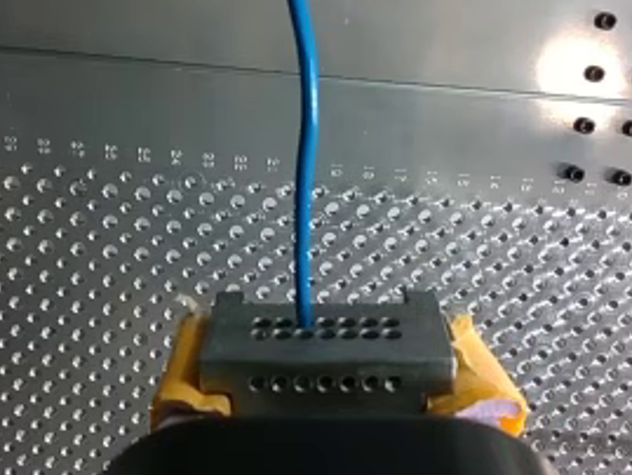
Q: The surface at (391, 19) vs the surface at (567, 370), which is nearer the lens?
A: the surface at (391, 19)
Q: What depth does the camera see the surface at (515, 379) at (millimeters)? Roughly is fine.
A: 485mm
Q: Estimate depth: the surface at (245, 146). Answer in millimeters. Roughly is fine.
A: 436mm
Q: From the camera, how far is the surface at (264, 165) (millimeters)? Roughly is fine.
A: 439mm
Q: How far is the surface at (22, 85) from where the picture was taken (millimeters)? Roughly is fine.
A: 424mm
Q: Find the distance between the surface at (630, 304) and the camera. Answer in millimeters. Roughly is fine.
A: 469mm
